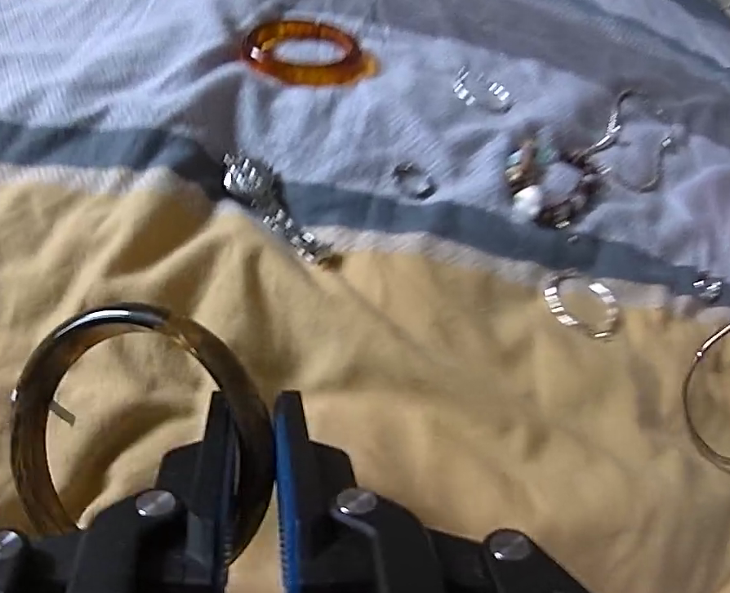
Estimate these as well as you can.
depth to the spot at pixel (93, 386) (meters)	0.148
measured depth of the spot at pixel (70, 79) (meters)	0.224
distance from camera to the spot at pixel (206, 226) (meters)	0.197
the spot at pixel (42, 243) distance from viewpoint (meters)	0.174
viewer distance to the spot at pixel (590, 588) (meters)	0.140
